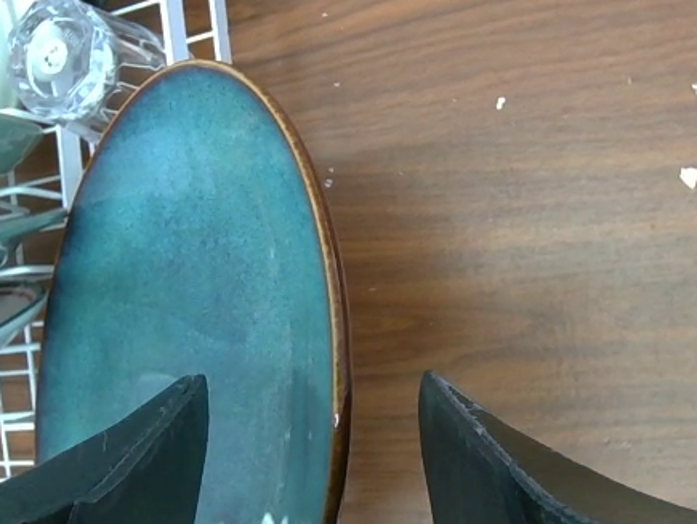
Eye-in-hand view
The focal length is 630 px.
> I want to know how far point x=465, y=207 is from the camera.
12.7 inches
> What's the distance from my viewpoint to point x=24, y=457?
15.2 inches
> Tell me the distance between the camera and point x=555, y=435.
12.1 inches
> Give the depth of point x=266, y=497 relative to the camera.
6.5 inches
> Is point x=539, y=423 less than 20 inches from the camera? Write 1 for yes and 0 for no.
1
> depth from camera for point x=151, y=446
3.8 inches
> For the log: distance between point x=151, y=446 and point x=24, y=457?
14.0 inches
> Checking: how far is point x=284, y=196 from my camera right now?
6.5 inches
